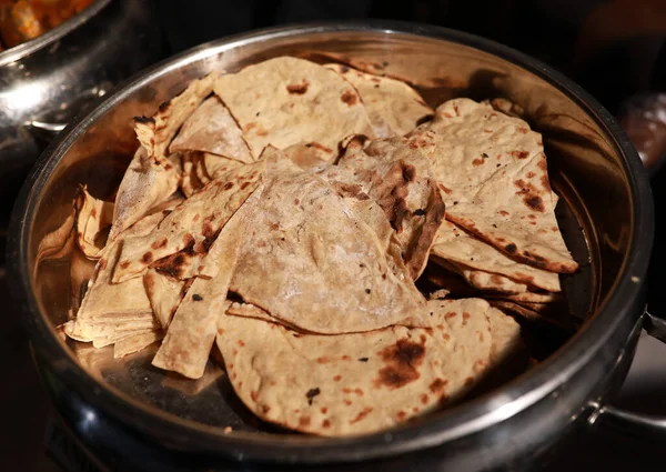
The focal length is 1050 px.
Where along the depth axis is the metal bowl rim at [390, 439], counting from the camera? 51.1 cm
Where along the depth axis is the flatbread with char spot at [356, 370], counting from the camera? 59.4 cm
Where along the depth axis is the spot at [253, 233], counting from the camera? 65.8 cm
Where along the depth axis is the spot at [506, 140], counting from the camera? 71.9 cm
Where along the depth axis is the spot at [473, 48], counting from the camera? 75.9 cm
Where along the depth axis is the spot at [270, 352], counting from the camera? 61.0 cm
